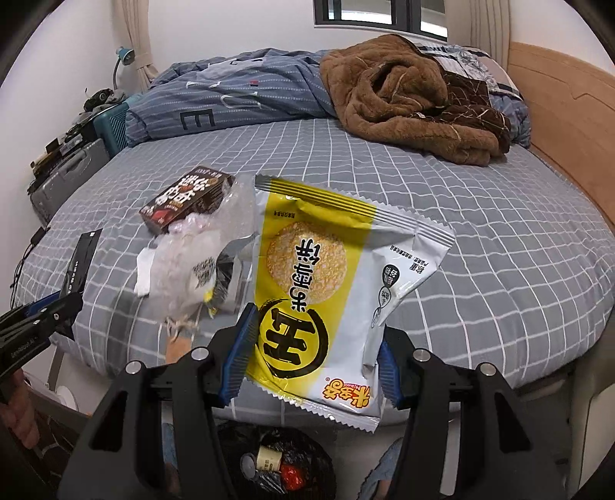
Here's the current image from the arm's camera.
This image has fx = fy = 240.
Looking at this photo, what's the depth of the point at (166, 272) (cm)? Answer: 22.1 cm
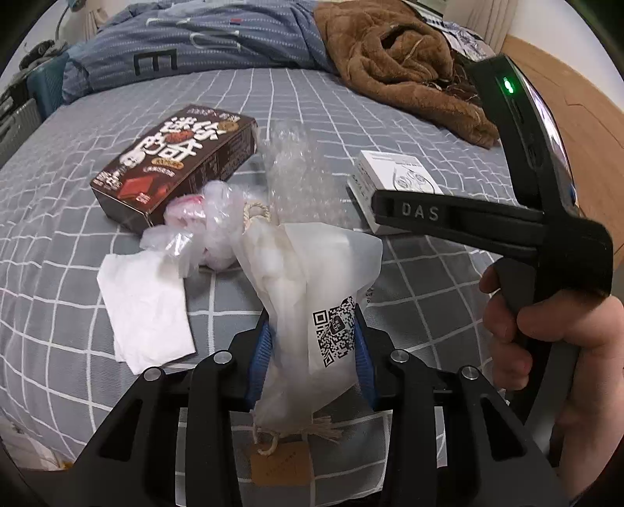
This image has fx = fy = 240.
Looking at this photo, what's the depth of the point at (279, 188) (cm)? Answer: 15.4 cm
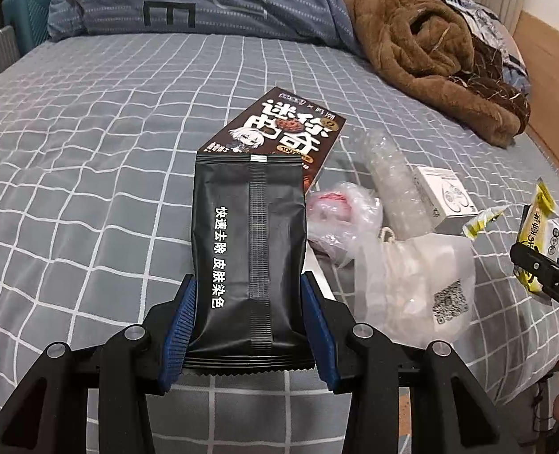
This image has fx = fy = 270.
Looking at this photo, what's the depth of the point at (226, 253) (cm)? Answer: 12.5 cm
